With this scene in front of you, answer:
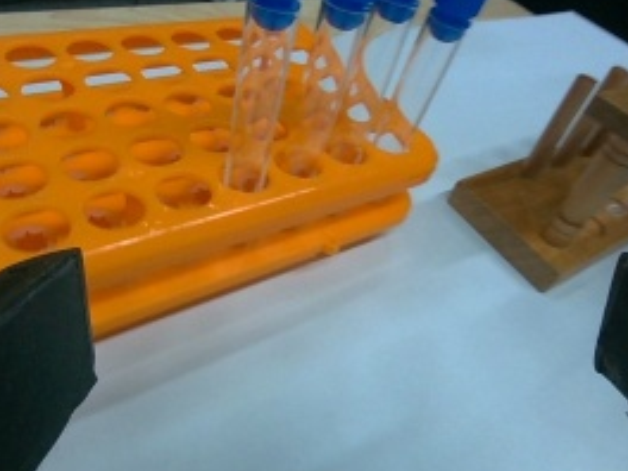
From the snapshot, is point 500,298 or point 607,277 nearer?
point 500,298

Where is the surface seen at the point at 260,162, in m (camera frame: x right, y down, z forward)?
(-0.018, -0.024, 0.173)

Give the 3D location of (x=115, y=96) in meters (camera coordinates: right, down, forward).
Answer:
(-0.075, -0.052, 0.192)

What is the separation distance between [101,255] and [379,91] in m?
0.11

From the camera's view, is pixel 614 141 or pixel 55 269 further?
pixel 614 141

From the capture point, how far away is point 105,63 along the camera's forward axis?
0.21 m

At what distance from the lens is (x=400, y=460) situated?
0.562 ft

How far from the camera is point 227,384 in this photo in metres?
0.18

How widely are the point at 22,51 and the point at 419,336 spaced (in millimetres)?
196

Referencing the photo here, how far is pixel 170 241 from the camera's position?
156mm

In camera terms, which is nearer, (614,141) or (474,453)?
(474,453)

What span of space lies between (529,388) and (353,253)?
0.296 feet

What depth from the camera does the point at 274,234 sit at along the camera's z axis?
19.3 cm

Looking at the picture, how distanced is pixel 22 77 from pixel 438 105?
0.25 metres

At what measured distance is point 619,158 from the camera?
21.1 cm

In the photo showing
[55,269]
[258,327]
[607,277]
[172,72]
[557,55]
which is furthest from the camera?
[557,55]

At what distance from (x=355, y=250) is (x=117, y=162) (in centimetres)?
11.0

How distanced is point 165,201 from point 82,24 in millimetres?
258

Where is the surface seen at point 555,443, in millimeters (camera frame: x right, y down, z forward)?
(88, 76, 189)

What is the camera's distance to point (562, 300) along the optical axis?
0.800 ft

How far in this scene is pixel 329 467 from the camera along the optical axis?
0.16 metres

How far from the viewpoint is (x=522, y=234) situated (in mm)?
246

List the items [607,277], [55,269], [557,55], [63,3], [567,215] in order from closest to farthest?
[55,269] < [567,215] < [607,277] < [557,55] < [63,3]
